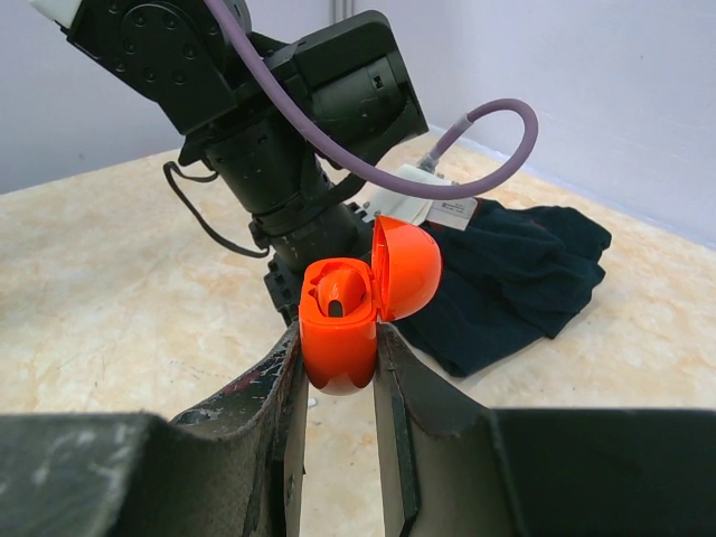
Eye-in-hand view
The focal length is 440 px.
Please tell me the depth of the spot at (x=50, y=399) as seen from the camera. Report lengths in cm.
34.2 cm
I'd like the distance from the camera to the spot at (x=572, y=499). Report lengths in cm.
3.0 cm
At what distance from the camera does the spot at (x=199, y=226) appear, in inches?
21.2 in
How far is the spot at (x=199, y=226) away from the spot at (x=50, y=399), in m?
0.256 m
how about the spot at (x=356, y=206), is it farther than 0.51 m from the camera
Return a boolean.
False
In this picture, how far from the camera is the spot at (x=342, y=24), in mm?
223 mm
